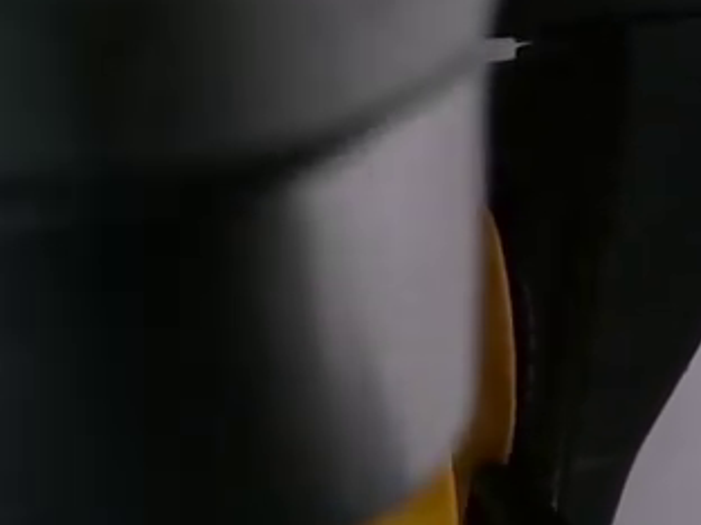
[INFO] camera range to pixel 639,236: 2.9 in
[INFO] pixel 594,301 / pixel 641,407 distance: 0.5 in
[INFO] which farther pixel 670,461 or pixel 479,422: Pixel 670,461
